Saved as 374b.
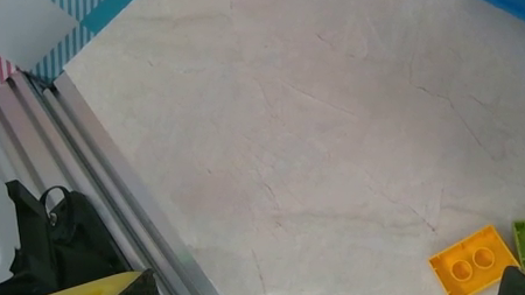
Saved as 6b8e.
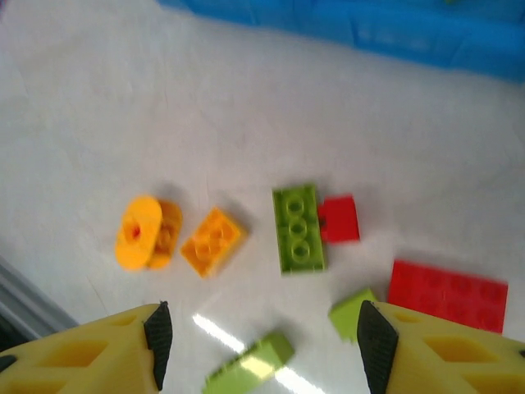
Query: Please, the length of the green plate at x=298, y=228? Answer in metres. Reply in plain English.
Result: Approximately 0.061m.
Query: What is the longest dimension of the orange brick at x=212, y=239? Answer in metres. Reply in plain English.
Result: About 0.050m, I think.
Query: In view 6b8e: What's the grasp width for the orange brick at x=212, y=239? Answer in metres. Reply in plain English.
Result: Looks like 0.032m.
